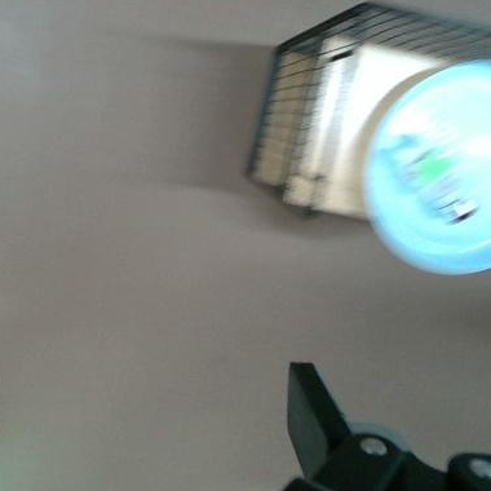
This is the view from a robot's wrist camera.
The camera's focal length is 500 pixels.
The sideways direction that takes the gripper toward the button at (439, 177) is right.
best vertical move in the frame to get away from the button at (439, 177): down
